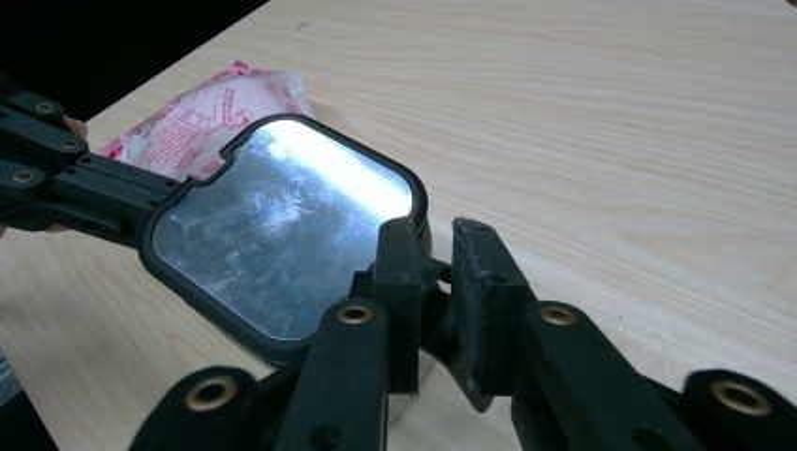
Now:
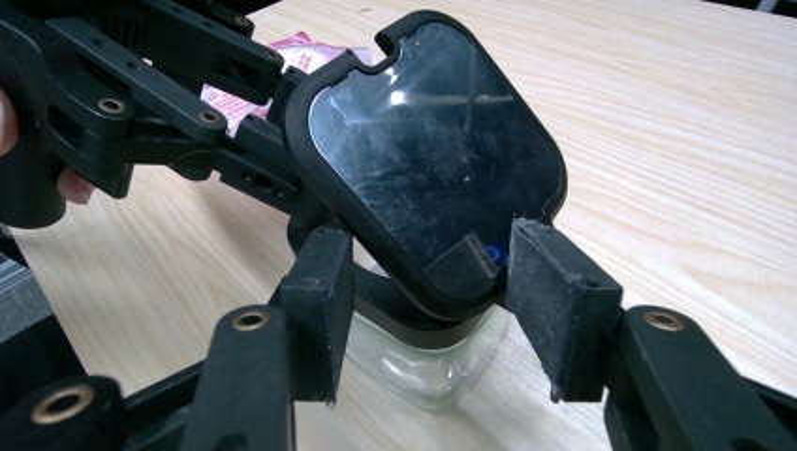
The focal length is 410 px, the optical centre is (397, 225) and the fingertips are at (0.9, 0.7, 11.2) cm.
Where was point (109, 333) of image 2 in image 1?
[73, 396]
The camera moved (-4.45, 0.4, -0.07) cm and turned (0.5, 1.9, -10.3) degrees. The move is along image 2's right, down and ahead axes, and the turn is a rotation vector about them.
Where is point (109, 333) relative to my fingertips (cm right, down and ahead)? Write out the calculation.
In image 1: (73, 396)
Lens distortion: small
Corrected for the turn = (73, 396) rotated by (-0.5, -1.9, 10.3) degrees = (22, 341)
Shift in x = 22 - 109 = -87 px
Pixels from centre = 22 - 397 = -375 px
Depth = (focal length * move right - pixels from centre * move ahead) / shift = (410 * (-4.45) - (-375) * (-0.07)) / (-87) = (-1824.5 - 26.25) / (-87) = -1850.75 / (-87) = 21.3 cm
Right of the camera ~ -15.1 cm
Down from the camera ~ 5.7 cm
Offset = (right, down, depth) - fingertips = (-15.1, 5.7, 21.3) - (0.9, 0.7, 11.2) = (-16.0, 5.0, 10.1) cm
Between the fingers? no
